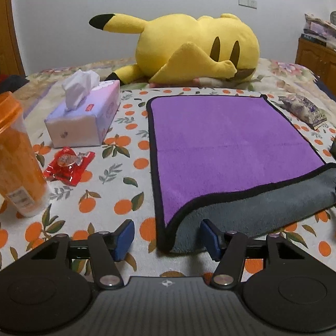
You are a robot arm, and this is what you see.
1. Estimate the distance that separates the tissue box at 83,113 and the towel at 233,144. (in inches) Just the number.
8.8
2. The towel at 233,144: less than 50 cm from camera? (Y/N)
Y
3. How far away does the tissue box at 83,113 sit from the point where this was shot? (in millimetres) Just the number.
249
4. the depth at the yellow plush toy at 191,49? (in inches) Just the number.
15.4
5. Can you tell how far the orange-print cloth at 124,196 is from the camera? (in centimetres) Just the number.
21.4
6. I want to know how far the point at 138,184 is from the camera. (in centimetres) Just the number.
22.7
